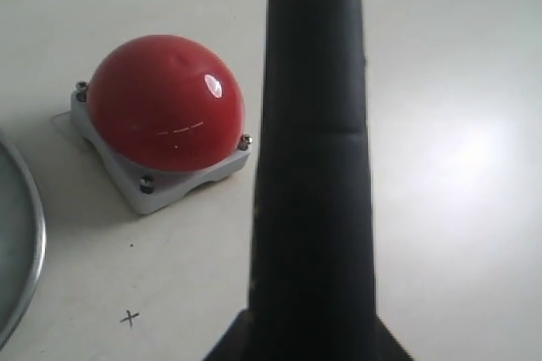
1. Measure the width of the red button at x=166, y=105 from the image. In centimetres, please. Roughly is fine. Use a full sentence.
To fit around the red button at x=166, y=105, the fingers should spread 9 centimetres.
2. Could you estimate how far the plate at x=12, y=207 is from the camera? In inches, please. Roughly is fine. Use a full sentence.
In this image, the depth of the plate at x=12, y=207 is roughly 11 inches.
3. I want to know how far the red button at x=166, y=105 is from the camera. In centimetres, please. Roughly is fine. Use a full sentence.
From where the picture was taken, the red button at x=166, y=105 is about 27 centimetres away.
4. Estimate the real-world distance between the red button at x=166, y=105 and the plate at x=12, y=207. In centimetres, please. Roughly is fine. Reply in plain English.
Straight-line distance, the red button at x=166, y=105 to the plate at x=12, y=207: 10 centimetres.
